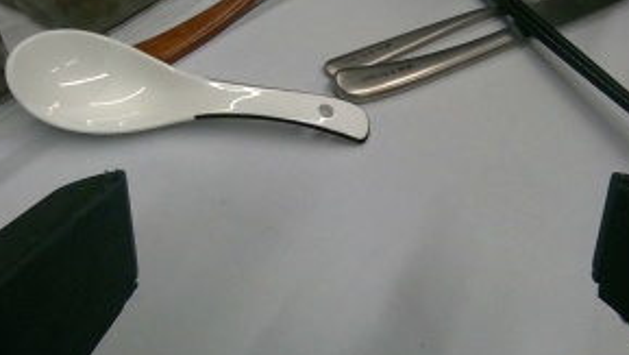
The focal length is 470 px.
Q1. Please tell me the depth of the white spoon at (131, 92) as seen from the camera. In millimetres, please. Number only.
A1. 185

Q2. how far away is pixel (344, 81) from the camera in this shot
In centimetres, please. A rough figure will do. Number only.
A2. 21

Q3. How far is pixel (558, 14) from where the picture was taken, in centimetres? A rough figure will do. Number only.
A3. 26

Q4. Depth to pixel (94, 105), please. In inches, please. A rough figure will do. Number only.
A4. 7

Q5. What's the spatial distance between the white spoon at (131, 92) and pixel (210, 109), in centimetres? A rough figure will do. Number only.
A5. 3

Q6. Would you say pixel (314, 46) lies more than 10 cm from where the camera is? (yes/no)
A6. Yes

